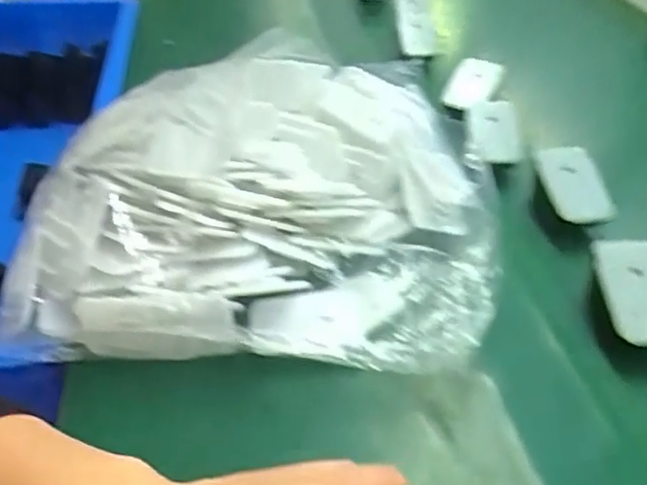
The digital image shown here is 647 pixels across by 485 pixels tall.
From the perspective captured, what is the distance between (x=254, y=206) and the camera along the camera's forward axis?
0.40 metres

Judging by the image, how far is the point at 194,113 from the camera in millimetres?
432

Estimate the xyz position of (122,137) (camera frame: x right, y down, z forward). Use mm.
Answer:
(-141, -74, 415)

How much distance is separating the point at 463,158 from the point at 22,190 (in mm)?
499

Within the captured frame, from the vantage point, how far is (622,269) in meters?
0.37

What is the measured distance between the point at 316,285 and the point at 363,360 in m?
0.07

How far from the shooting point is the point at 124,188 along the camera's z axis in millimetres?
394

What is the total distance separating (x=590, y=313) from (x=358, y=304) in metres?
0.14

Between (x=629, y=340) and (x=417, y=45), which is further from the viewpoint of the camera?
(x=417, y=45)

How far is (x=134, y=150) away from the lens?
413mm

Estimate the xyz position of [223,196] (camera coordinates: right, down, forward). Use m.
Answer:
(-0.066, -0.030, 0.389)

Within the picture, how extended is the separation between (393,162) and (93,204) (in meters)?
0.21

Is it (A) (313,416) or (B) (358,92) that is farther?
(B) (358,92)

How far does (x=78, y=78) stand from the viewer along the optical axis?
0.74m

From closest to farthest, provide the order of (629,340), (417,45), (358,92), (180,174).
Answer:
1. (629,340)
2. (180,174)
3. (358,92)
4. (417,45)

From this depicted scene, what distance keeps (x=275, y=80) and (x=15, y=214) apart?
12.86 inches

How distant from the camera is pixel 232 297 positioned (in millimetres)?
356

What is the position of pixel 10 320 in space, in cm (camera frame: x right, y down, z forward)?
(-18.8, 4.7, 35.6)

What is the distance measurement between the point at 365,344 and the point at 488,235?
0.416ft

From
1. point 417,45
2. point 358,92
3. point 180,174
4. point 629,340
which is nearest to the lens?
point 629,340

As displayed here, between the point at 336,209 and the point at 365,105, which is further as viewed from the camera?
the point at 365,105

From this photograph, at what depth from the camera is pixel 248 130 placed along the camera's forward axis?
0.42 metres

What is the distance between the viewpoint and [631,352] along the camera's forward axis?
0.35 m
